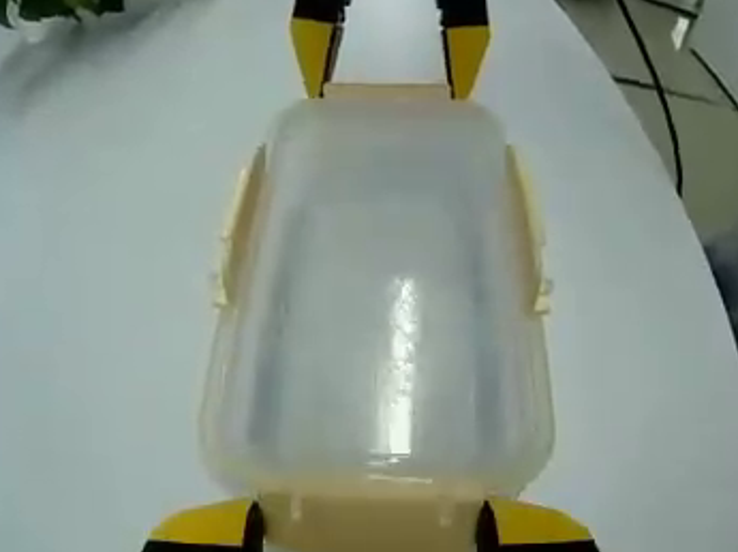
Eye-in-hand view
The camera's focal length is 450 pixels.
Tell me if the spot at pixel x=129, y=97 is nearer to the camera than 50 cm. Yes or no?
Yes
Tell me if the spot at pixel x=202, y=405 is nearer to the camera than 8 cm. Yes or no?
No
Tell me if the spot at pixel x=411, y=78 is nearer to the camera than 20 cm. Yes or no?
No
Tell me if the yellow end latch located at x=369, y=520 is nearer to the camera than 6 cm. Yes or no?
No
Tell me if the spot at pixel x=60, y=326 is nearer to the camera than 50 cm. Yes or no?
Yes
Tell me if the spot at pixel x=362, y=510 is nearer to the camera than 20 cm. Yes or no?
Yes
